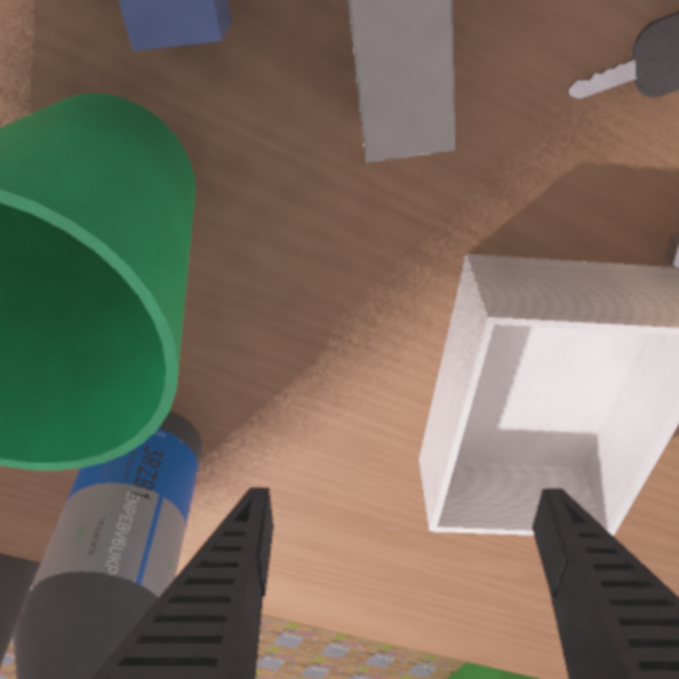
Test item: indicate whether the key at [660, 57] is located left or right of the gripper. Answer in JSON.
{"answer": "right"}
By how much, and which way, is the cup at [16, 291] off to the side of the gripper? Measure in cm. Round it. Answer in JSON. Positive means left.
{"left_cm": 12}
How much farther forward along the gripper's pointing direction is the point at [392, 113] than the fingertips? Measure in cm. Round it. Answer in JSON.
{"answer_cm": 11}
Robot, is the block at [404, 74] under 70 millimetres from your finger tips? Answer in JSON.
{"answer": false}
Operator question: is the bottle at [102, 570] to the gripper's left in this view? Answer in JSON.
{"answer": true}
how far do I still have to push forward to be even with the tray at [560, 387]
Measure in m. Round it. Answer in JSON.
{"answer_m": 0.15}
